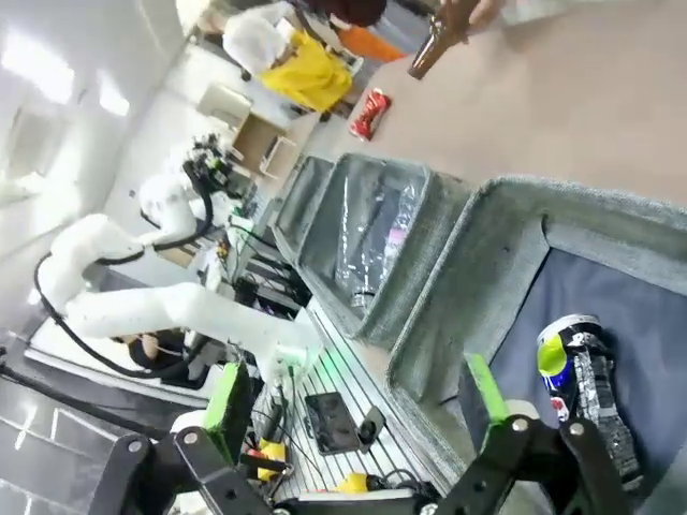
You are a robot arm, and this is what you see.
The dark can at (585, 392) is at a depth of 21 cm.
Along the camera's viewing axis, the red can at (370, 113) is 84 cm out.
The distance from the camera to the spot at (76, 76) comes out to 262 cm.
Of the two, the spot at (380, 444) and the spot at (288, 29), the one nearest the camera is the spot at (380, 444).
Between the spot at (44, 136) and the spot at (390, 133), the one that lies farther from the camera is the spot at (44, 136).
Between the spot at (13, 195) and the spot at (531, 233), the more distant from the lens is the spot at (13, 195).
